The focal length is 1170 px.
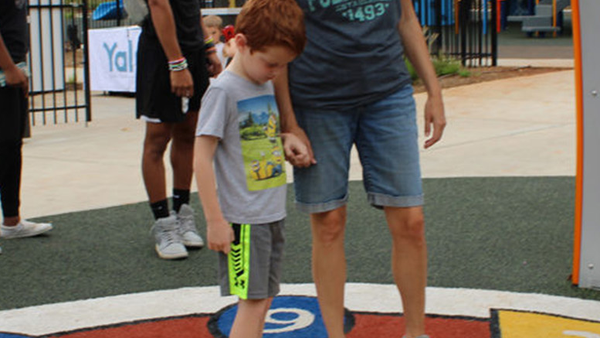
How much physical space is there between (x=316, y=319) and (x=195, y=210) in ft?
8.70

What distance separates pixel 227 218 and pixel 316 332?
1.23m

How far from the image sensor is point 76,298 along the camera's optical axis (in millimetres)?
5301

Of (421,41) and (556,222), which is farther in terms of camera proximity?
(556,222)

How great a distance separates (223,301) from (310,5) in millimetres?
1760

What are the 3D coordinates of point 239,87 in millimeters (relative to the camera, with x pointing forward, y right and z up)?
(3537, -182, 247)

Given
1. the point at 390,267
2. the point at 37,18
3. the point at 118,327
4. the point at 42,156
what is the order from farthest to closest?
the point at 37,18
the point at 42,156
the point at 390,267
the point at 118,327

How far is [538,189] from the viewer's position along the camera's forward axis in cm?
760

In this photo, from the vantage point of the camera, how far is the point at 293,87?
12.9ft

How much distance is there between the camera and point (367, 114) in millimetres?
3989

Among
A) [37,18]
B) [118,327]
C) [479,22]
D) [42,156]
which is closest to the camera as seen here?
[118,327]

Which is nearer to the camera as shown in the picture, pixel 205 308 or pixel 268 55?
pixel 268 55

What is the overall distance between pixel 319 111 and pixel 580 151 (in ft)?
5.61

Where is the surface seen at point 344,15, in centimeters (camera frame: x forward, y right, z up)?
(389, 15, 51)

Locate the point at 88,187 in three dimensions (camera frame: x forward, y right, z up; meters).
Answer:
(8.16, -1.47, -0.13)

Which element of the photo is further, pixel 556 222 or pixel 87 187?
pixel 87 187

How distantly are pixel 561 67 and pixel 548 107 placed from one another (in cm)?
425

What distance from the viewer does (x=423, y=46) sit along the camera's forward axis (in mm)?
4087

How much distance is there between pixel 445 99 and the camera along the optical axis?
12.6m

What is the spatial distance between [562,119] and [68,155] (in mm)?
4546

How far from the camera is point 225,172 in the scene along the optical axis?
355cm

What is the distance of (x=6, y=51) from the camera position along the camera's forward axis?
19.4 feet

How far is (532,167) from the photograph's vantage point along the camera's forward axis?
27.7ft
